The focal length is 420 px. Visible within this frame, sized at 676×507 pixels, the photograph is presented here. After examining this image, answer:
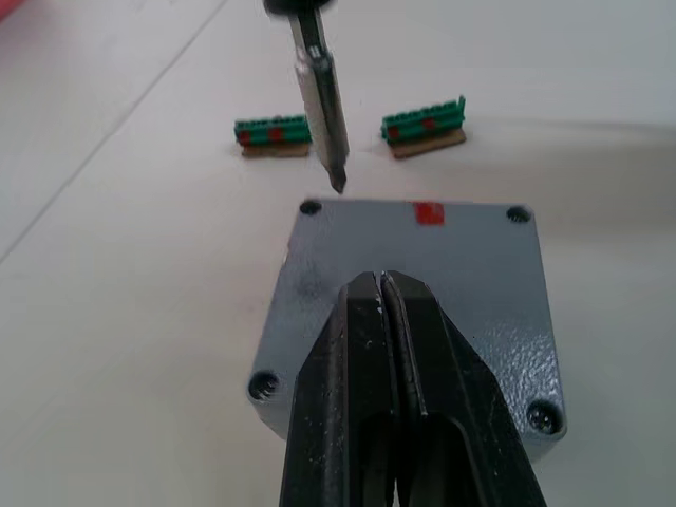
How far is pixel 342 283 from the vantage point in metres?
0.115

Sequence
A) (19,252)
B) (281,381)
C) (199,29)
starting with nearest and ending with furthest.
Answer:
(281,381) → (19,252) → (199,29)

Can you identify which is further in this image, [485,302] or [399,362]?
[485,302]

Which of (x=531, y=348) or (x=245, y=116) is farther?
(x=245, y=116)

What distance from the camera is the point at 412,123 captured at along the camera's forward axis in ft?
0.740

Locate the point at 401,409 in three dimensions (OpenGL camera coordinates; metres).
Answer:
(0.010, -0.024, -0.062)

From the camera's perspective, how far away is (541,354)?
0.099 m

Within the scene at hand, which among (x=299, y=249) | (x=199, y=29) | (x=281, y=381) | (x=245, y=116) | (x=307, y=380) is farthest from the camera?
(x=199, y=29)

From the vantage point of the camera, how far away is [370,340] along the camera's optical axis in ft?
0.222

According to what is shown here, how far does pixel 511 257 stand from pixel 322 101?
67 millimetres

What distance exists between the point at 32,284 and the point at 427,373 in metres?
0.222

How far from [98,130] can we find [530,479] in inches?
12.41

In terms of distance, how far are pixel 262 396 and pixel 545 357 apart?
0.068 metres

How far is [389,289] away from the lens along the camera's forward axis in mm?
85

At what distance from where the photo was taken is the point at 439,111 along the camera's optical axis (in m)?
0.228

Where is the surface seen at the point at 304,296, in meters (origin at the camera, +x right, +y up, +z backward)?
(-0.009, -0.013, -0.114)

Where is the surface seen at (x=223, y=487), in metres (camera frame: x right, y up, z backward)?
(-0.039, -0.081, -0.140)

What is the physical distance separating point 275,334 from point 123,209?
167 millimetres

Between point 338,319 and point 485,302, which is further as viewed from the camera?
point 485,302

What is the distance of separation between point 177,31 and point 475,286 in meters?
0.365

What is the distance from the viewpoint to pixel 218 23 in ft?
1.183

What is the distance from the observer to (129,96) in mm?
303

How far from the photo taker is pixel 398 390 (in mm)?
63
